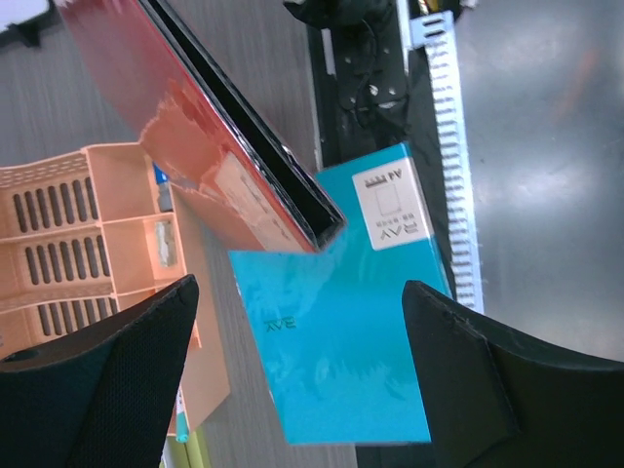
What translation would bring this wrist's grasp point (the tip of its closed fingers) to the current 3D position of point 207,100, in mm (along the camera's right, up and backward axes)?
(-40, 74, -7)

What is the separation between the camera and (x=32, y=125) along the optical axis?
53.5 cm

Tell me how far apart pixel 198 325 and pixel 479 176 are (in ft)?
1.145

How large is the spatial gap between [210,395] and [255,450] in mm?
108

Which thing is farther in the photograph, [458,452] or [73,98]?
[73,98]

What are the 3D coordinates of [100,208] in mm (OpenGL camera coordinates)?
(-228, 30, -408)

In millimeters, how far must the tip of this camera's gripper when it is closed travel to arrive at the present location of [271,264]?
301

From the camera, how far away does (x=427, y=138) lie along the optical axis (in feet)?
1.259

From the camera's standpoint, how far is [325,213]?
0.167 meters

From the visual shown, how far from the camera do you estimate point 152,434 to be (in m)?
0.105

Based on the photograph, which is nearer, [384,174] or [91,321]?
[384,174]

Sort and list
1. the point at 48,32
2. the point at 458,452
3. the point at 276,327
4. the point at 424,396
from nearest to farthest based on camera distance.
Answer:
the point at 458,452 → the point at 424,396 → the point at 276,327 → the point at 48,32

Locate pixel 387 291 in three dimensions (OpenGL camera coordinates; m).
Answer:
(0.077, -0.057, -0.396)

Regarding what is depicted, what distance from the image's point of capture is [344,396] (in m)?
0.432

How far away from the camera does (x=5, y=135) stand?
55.2 cm

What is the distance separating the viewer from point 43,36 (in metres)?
0.510

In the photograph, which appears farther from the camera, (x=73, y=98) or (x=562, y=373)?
(x=73, y=98)

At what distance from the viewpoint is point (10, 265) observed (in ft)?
1.814

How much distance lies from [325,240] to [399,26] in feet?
1.003

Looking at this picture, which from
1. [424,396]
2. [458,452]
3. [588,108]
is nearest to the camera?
[458,452]

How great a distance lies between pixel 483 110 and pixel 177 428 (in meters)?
0.456

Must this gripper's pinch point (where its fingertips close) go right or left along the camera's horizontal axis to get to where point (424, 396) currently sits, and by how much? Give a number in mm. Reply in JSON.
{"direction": "right", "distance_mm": 40}

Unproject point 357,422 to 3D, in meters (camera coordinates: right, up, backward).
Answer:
(0.050, -0.211, -0.430)

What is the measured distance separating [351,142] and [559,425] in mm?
370

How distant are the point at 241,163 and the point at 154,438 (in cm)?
11.0

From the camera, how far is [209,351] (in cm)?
46.3

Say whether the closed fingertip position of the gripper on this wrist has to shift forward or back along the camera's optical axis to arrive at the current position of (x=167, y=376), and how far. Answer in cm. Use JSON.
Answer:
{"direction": "back", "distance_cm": 3.3}
